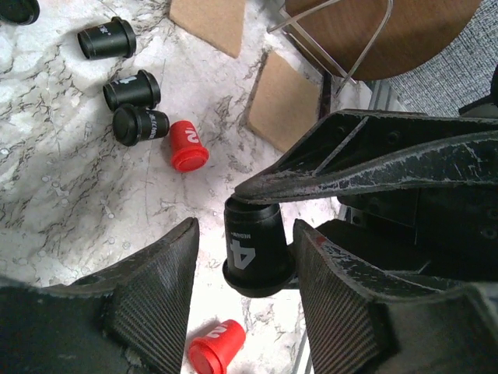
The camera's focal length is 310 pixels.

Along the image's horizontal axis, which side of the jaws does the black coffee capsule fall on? left
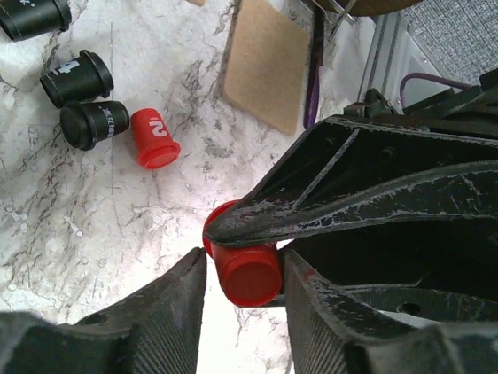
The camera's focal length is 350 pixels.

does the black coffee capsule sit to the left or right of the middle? left
